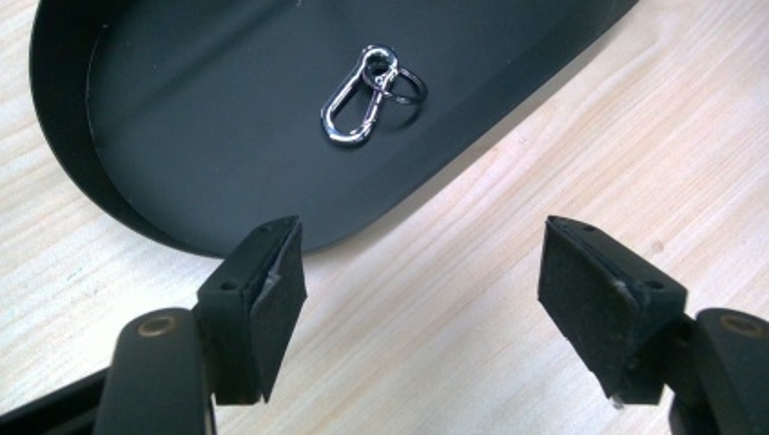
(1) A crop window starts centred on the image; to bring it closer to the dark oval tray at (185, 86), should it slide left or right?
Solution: left
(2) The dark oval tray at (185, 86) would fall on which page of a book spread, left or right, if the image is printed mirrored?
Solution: right
